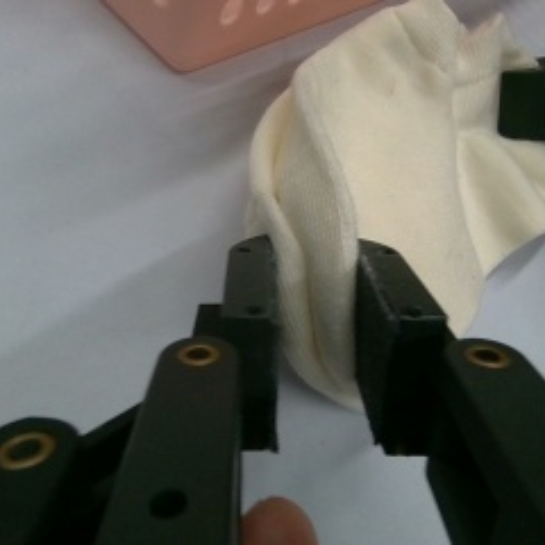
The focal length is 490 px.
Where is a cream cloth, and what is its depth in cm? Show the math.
Pixel: (387, 164)
Endpoints: (304, 65), (479, 303)
Span in pixels = sqrt((479 - 304)^2 + (303 - 65)^2) = 295 px
True span ≈ 7.5 cm
Distance from the camera = focal length * true span / span in pixels = 490 * 7.5 / 295 = 12.5 cm
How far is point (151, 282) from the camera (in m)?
0.12
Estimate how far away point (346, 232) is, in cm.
9.2
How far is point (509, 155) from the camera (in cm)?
16.1
